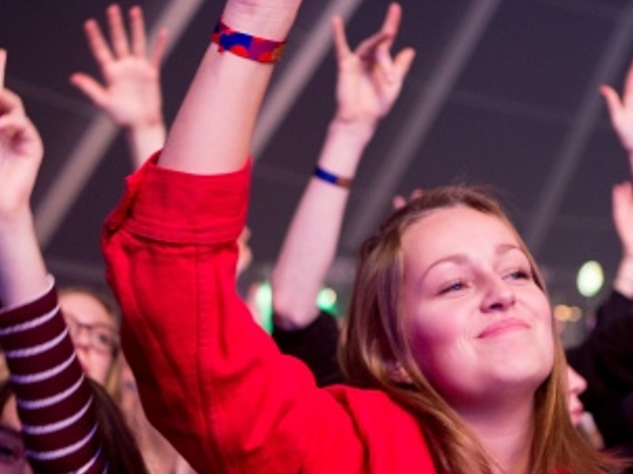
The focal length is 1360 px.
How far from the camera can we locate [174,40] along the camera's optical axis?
350 inches

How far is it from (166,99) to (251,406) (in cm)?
775

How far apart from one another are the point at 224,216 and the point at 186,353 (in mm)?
174

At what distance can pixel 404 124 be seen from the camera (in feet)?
35.4

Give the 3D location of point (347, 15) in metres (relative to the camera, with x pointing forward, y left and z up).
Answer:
(9.66, -0.22, 1.58)

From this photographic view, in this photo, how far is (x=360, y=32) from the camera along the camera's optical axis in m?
9.77

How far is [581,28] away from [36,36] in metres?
4.62

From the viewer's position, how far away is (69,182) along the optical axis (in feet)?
30.5

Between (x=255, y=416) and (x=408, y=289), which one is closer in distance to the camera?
(x=255, y=416)

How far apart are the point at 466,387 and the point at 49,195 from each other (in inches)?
301

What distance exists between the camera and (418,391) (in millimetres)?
1986

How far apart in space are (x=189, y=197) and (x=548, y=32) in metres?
9.47

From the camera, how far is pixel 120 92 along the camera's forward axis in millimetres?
3051

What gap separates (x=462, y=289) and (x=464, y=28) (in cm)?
879

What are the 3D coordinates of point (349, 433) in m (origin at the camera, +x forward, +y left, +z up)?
(1.87, -0.05, -0.27)

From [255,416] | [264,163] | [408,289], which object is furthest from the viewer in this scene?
[264,163]

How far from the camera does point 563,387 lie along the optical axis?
211 cm

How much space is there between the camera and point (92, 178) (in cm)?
944

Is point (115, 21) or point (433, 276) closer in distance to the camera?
point (433, 276)

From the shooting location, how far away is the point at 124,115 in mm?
3028

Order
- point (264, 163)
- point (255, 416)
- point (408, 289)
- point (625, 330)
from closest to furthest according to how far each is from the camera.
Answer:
point (255, 416) → point (408, 289) → point (625, 330) → point (264, 163)

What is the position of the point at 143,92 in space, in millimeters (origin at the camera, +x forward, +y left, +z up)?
(3081, 394, 328)

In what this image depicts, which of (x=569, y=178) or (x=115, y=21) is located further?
(x=569, y=178)
